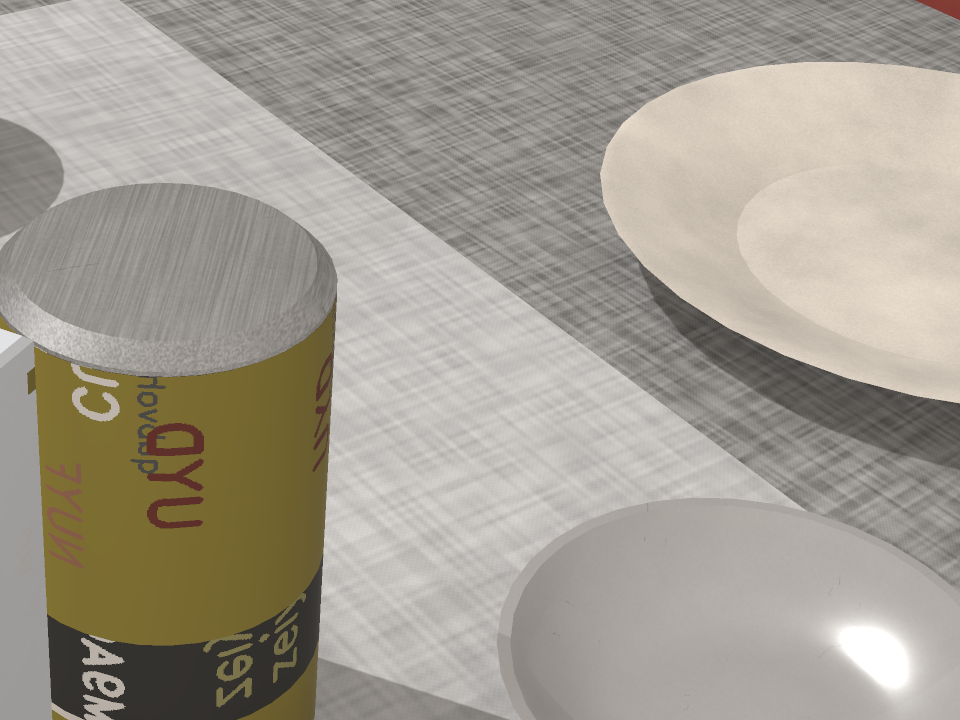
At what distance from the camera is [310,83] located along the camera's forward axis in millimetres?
717

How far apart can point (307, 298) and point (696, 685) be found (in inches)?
6.01

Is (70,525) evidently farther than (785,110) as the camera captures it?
No

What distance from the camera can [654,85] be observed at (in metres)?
0.740

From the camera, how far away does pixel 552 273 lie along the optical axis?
62.1 centimetres

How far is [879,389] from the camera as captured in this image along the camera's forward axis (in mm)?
582

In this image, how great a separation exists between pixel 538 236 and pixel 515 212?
0.053ft

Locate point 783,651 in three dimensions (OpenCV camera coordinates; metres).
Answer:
(0.073, 0.070, 0.476)

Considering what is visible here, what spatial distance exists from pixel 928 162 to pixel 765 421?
175mm

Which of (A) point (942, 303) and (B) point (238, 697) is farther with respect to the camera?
(A) point (942, 303)

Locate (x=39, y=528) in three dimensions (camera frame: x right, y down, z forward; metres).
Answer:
(-0.049, 0.019, 0.218)

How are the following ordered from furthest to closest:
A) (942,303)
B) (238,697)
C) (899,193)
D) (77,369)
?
(899,193), (942,303), (238,697), (77,369)

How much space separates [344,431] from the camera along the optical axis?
54.2 centimetres

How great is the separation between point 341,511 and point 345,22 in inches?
11.91

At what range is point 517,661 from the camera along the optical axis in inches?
17.26

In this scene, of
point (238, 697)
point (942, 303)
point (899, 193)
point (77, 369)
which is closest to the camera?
point (77, 369)

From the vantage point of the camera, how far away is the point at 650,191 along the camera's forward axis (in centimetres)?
63.9

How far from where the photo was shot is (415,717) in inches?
17.83

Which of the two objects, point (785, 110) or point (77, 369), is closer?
point (77, 369)

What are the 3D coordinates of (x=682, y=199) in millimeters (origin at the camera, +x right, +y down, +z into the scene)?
(66, -52, 645)

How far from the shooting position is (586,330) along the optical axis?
595 millimetres

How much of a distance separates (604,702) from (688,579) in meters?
0.044
